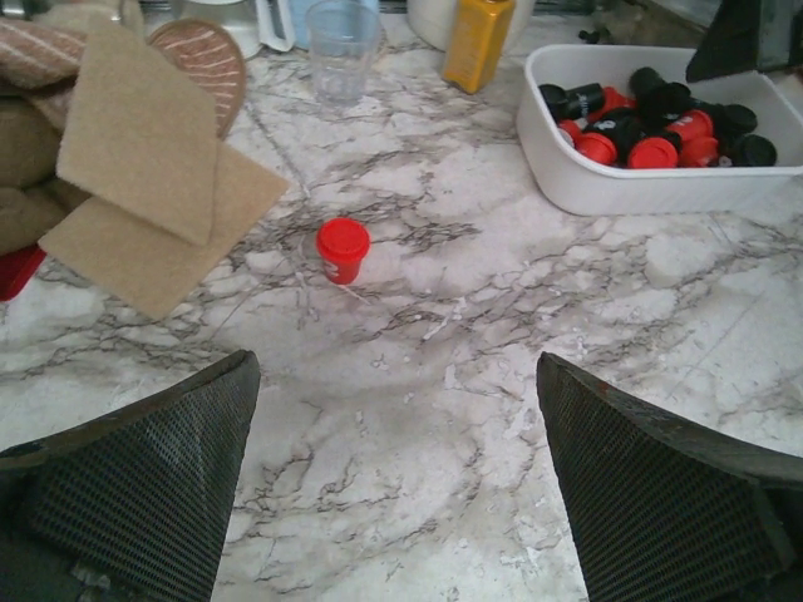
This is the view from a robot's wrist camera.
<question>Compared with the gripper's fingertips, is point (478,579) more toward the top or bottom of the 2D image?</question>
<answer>Bottom</answer>
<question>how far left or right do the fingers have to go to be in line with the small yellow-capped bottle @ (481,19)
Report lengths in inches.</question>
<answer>Right by 3.0 inches</answer>
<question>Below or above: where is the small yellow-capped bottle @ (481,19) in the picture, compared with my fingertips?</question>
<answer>Above</answer>
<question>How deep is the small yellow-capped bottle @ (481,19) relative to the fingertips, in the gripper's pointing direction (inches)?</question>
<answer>15.0 inches</answer>
